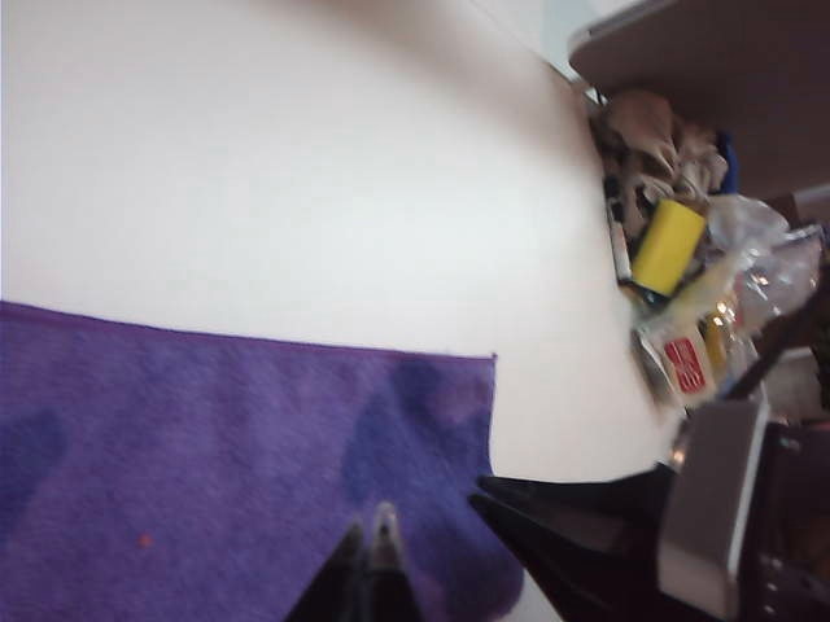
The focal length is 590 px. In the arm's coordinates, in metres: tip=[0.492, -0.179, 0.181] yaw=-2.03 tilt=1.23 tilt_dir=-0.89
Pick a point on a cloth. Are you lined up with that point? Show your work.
Cloth: pixel (186, 472)
Spot straight below the gripper: (39, 583)
Offset right in the picture ~ 0.037 m
Offset up in the picture ~ 0.040 m
Picture right, in the arm's axes = (cos(yaw), sin(yaw)) = (cos(-2.03), sin(-2.03)) = (-0.443, -0.896)
Picture up, in the arm's axes = (-sin(yaw), cos(yaw)) = (0.896, -0.443)
Move = offset right * picture right + offset up * picture up = 0.037 * (-0.443, -0.896) + 0.040 * (0.896, -0.443) = (0.019, -0.051) m
Target = tip + move = (0.492, -0.179) + (0.019, -0.051) = (0.511, -0.230) m
Length of the move = sqrt(0.019**2 + (-0.051)**2) = 0.054 m
Lined up (within 0.02 m)? 0.054 >= 0.02, so no
